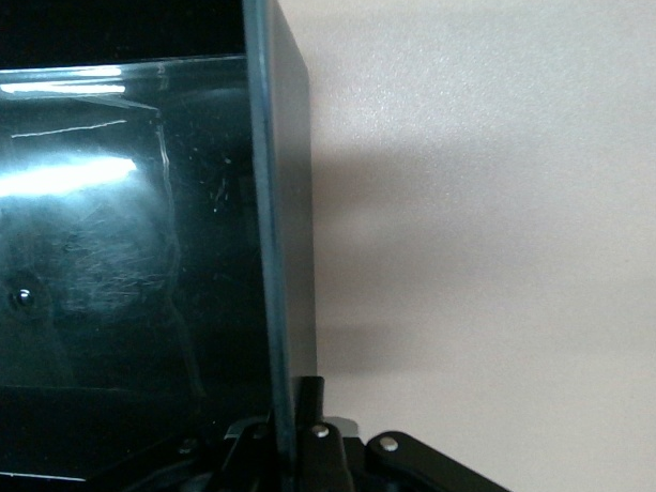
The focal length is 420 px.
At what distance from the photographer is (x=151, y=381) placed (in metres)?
0.218

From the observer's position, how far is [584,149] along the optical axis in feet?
0.605

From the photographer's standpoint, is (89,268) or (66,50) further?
(89,268)

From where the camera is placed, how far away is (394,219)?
0.657ft

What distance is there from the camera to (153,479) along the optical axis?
97 millimetres

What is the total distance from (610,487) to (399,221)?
0.615 ft

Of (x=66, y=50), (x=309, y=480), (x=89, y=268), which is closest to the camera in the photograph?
(x=309, y=480)

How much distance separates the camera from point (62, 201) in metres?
0.200

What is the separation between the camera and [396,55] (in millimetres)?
183

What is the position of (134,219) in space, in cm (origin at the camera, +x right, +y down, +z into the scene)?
(-9.3, -1.3, 19.9)

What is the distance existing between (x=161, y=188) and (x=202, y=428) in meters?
0.128

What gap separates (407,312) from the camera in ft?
0.692

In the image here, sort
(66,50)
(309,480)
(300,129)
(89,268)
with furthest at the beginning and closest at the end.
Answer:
(89,268) → (66,50) → (300,129) → (309,480)

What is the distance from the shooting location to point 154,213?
0.197m

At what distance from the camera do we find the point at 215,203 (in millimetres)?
194

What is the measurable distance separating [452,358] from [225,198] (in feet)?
0.459

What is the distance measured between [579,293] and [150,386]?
22.4 centimetres

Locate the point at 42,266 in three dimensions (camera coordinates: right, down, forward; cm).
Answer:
(-14.6, 1.1, 20.9)

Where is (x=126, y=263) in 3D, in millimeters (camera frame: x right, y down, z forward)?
(-100, 9, 205)

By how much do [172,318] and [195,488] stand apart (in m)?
0.117

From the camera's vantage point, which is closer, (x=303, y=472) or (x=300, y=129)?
(x=303, y=472)

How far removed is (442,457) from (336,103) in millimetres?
150
